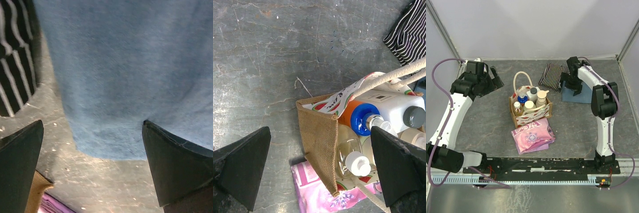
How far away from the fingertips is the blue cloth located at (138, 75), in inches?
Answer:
2.2
